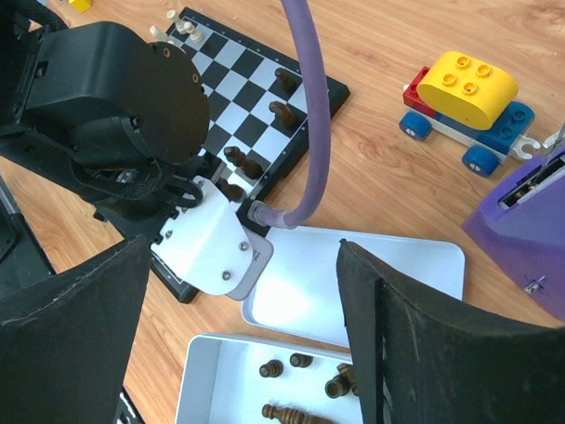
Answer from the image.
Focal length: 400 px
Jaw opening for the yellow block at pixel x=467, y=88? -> about 5.9 centimetres
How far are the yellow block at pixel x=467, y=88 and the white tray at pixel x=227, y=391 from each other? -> about 33.1 centimetres
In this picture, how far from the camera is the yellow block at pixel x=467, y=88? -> about 28.6 centimetres
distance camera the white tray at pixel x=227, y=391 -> about 37.7 centimetres
